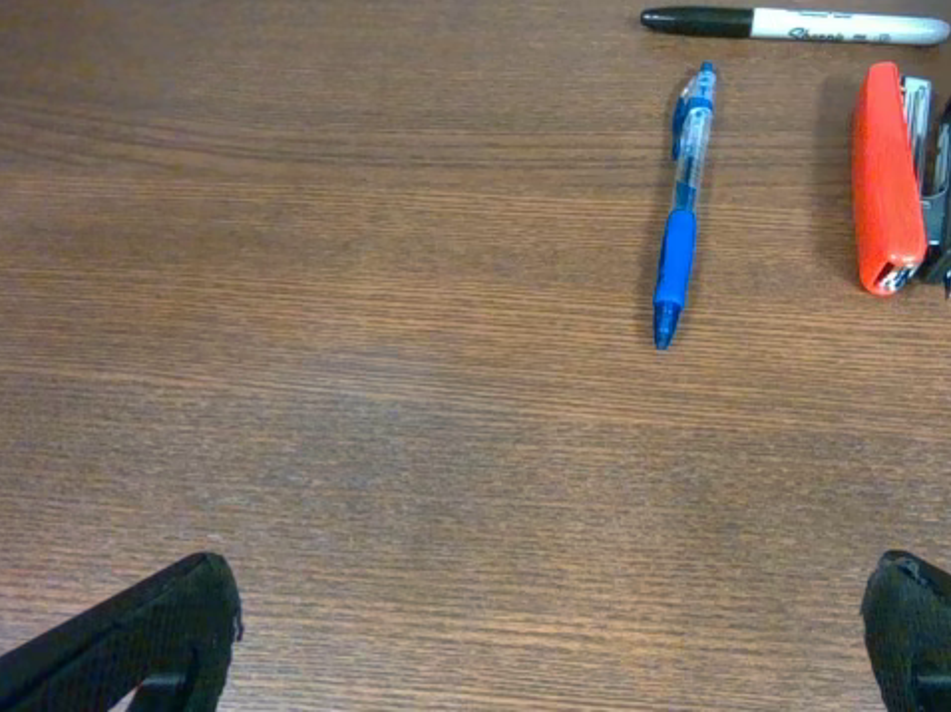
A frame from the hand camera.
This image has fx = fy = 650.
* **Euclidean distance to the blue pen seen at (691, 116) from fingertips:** 8.9 inches
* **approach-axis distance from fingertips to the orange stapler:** 6.0 inches
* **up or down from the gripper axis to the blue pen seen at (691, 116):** up
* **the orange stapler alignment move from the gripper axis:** right: 4.8 inches and up: 0.8 inches
